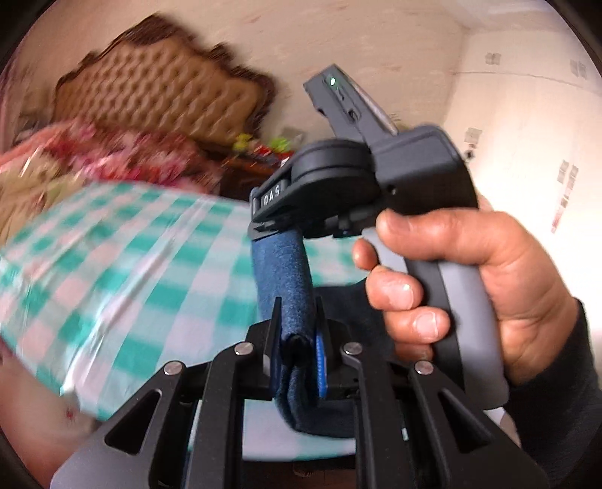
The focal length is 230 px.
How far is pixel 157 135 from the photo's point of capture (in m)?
1.09

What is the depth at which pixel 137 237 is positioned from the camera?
0.39 metres

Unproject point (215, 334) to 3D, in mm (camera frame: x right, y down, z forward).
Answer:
(-111, 114, 274)

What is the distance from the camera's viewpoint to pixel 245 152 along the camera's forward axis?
1.29 meters

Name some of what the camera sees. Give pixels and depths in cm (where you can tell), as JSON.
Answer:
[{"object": "dark sleeve", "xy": [556, 380]}, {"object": "pants", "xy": [284, 278], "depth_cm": 13.0}]

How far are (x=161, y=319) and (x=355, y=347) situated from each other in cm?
28.3

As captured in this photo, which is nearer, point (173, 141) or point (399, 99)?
point (173, 141)

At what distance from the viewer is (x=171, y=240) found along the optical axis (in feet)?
1.35

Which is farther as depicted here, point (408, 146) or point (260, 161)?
point (260, 161)

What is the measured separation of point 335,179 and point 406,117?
5.993ft

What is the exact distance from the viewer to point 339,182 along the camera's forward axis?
9.4 centimetres

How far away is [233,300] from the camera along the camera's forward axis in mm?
335

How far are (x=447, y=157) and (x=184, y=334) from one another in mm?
313

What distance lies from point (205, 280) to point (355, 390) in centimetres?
33.4

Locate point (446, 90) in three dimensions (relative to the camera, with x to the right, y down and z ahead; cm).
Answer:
(119.9, -128.8, 128.1)

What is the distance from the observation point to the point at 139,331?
0.760 ft

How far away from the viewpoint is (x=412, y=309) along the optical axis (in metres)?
0.10
